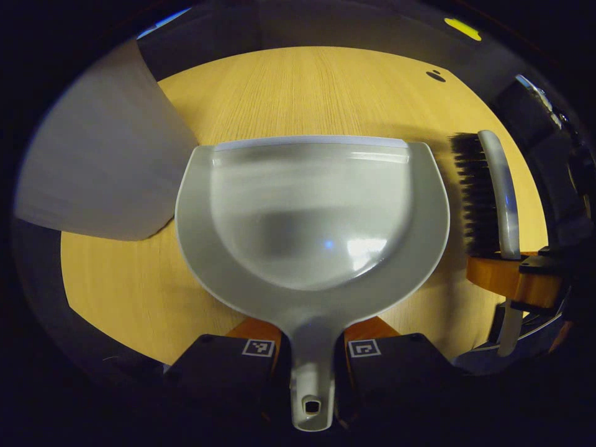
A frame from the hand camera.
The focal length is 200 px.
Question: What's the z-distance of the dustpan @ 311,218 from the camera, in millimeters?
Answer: The camera is 137 mm from the dustpan @ 311,218.

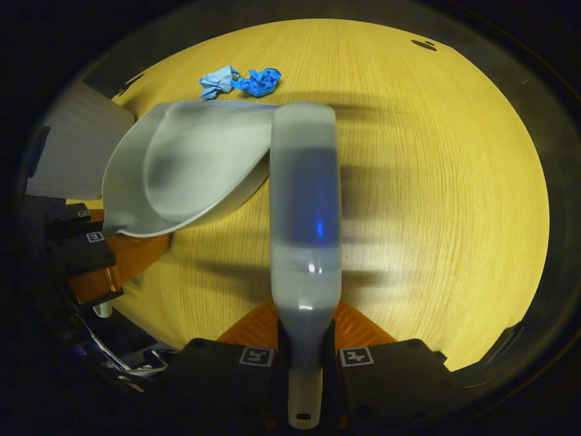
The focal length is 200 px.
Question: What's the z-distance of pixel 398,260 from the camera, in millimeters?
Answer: The camera is 130 mm from pixel 398,260.

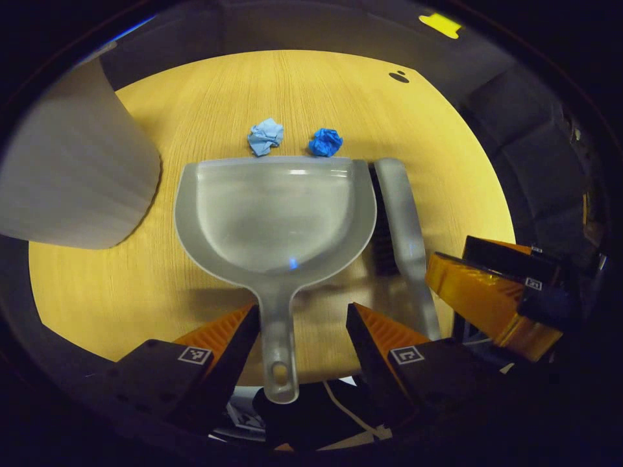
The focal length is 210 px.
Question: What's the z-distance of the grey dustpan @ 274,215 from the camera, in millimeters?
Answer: The camera is 194 mm from the grey dustpan @ 274,215.

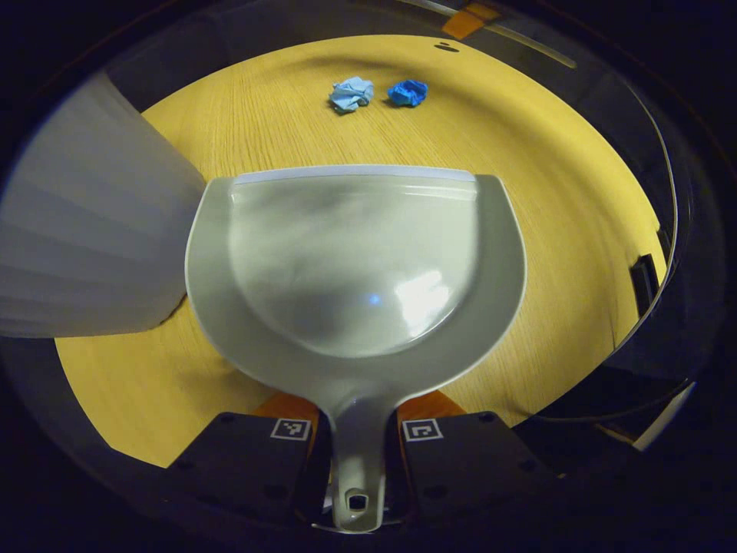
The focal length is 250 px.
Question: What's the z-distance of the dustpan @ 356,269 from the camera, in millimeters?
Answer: The camera is 137 mm from the dustpan @ 356,269.

